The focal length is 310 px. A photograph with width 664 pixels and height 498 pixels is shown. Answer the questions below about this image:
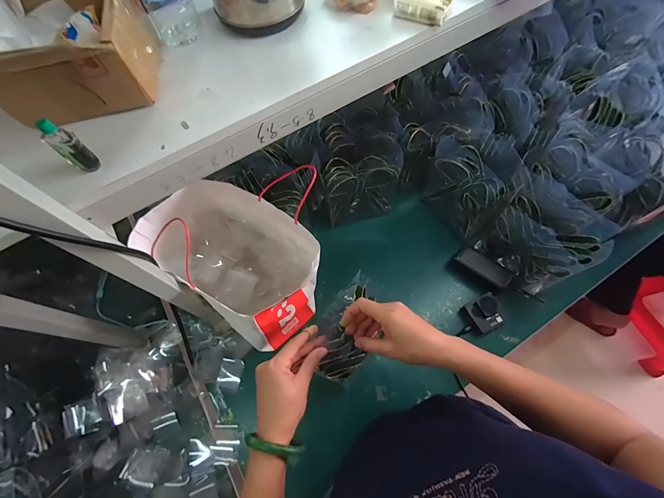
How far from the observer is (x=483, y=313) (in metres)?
0.708

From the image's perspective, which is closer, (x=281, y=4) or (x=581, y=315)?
(x=281, y=4)

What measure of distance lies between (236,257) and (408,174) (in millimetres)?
514

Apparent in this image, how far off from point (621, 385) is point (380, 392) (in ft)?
4.934

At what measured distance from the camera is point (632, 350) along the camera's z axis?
1.399m

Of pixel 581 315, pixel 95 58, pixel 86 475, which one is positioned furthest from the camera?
pixel 581 315

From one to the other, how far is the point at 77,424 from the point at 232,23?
799mm

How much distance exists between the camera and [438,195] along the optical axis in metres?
0.855

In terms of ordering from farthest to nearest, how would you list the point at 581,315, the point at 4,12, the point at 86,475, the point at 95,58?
the point at 581,315 > the point at 86,475 > the point at 4,12 > the point at 95,58

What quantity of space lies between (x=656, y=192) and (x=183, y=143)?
98.0 centimetres

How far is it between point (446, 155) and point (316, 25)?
41.0 centimetres

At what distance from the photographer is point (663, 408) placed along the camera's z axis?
4.651 ft

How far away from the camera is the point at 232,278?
2.412 ft

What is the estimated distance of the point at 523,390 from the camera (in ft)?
1.255

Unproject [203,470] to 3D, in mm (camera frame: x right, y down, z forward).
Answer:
(-271, 467, 654)

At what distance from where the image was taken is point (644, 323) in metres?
1.326

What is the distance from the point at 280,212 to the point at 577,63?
0.950 m

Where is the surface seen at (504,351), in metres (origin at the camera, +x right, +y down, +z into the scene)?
(0.394, 0.234, 0.710)

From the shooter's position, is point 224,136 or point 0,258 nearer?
point 224,136

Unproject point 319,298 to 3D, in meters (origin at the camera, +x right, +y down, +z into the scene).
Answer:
(-0.032, 0.124, 0.777)

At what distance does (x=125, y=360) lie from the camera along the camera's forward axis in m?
0.716

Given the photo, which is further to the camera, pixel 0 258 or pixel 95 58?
pixel 0 258

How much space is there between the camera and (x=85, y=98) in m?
0.377
